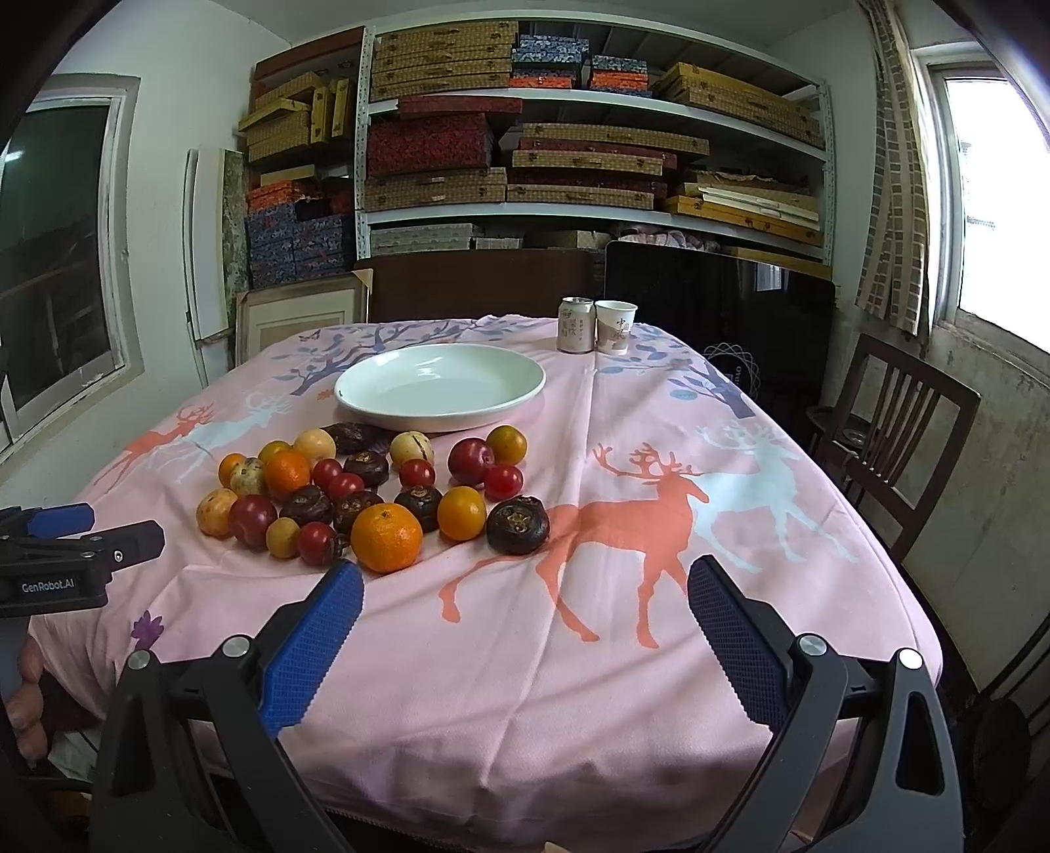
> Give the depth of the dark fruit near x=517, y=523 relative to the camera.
270 millimetres
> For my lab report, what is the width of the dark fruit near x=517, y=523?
43 millimetres
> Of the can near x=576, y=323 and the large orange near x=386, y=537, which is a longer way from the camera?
the can
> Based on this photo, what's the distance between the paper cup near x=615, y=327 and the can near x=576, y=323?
67 millimetres
